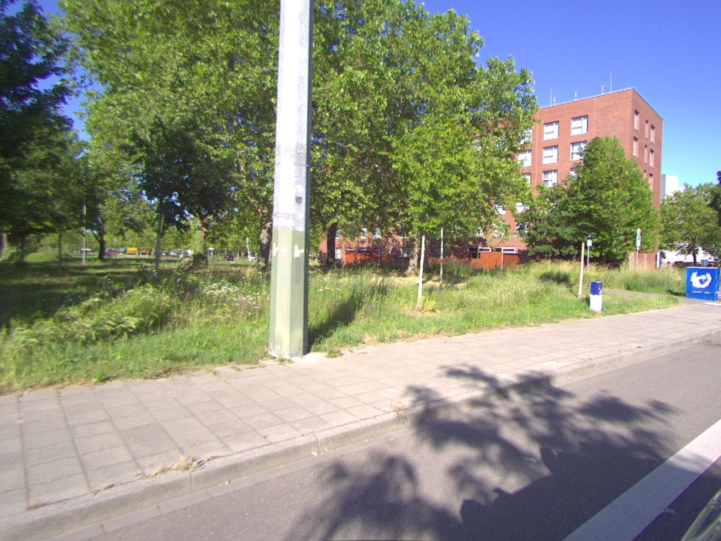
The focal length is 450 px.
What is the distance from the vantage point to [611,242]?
1716 inches

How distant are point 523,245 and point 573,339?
50.0m

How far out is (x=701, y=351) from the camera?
8004 mm

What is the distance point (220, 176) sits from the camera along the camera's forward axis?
14.4m

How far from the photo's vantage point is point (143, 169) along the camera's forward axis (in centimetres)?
1344

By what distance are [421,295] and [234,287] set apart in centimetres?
586

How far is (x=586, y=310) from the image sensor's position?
40.6 ft

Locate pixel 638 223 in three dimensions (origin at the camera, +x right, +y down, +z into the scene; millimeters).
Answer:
(25653, -4166, 40185)

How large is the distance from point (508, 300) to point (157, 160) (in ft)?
35.6

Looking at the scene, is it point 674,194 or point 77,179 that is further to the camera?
point 674,194

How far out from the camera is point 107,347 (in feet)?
19.8

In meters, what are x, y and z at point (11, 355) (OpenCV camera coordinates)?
(-3.96, 0.93, 5.26)

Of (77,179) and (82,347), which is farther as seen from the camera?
(77,179)

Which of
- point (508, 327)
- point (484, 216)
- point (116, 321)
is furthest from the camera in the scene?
point (484, 216)

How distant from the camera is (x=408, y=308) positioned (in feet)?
37.1

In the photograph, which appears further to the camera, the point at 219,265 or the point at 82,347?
the point at 219,265

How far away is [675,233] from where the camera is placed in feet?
215

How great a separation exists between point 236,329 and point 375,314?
10.0ft

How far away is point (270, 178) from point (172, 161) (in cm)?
661

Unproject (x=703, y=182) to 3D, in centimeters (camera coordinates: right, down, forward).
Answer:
(5195, -1285, 6570)

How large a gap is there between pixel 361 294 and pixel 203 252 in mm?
21436

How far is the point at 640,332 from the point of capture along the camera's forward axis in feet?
31.1

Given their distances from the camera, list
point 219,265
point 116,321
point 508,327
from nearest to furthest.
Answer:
point 116,321 → point 508,327 → point 219,265
